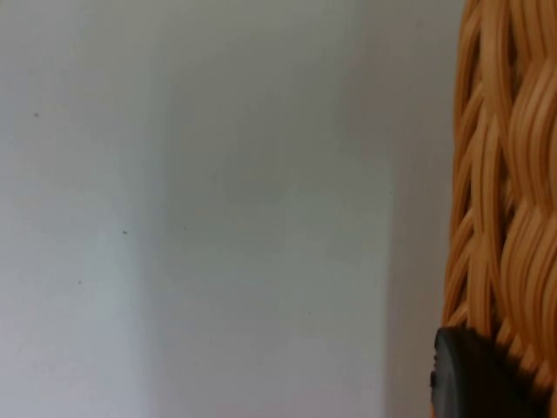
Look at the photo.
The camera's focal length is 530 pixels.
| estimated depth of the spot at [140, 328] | 18.0 centimeters |
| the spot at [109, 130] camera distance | 16.2 centimeters |
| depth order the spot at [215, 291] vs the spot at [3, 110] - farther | the spot at [215, 291] |
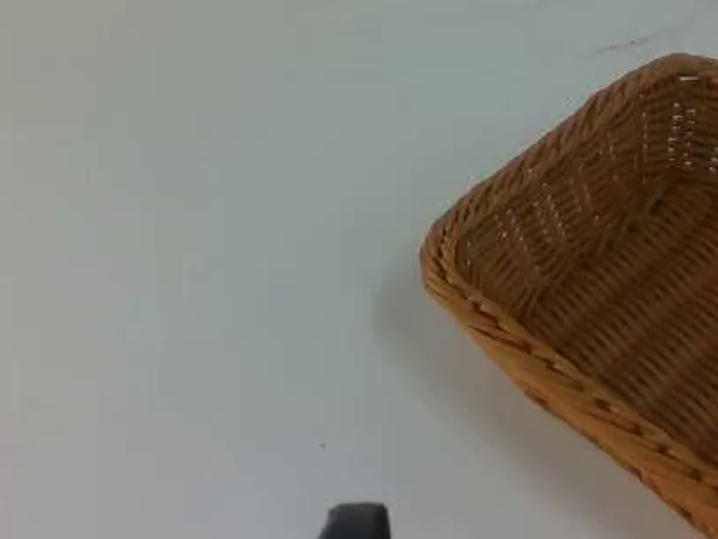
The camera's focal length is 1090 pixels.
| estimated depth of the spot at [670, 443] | 38.1 centimeters |
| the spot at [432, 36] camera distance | 63.5 centimeters |
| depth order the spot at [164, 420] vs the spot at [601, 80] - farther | the spot at [601, 80] |
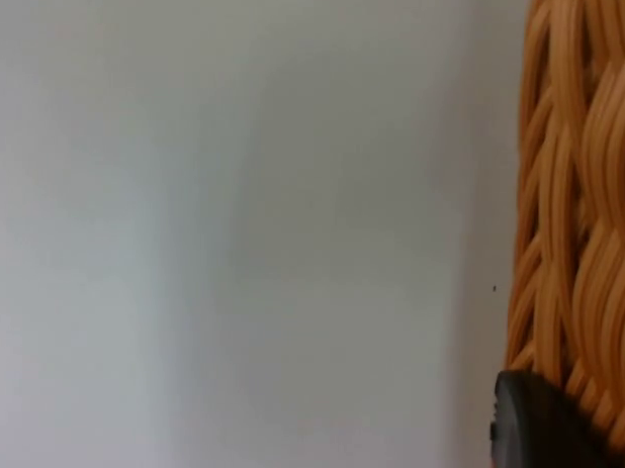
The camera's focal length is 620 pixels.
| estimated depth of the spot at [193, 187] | 18.7 centimeters |
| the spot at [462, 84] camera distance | 20.8 centimeters |
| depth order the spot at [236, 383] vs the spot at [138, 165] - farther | the spot at [236, 383] |
